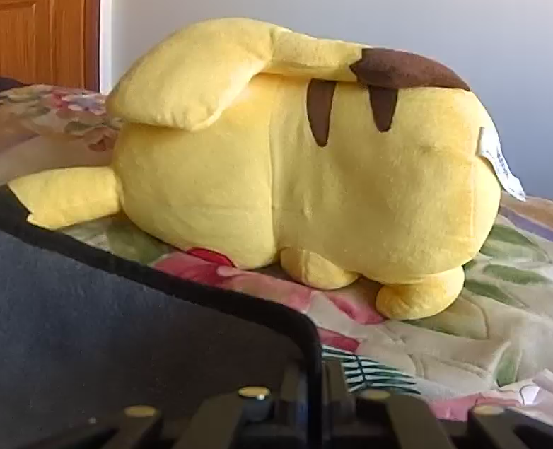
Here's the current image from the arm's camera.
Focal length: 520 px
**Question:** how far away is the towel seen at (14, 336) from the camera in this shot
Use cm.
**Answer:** about 18.9 cm

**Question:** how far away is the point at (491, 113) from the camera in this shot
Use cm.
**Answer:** about 129.4 cm

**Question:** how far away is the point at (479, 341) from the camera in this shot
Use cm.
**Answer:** about 40.7 cm

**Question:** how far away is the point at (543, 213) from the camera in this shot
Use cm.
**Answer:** about 59.8 cm

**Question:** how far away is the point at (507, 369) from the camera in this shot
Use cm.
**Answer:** about 37.5 cm

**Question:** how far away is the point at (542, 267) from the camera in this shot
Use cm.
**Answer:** about 51.2 cm

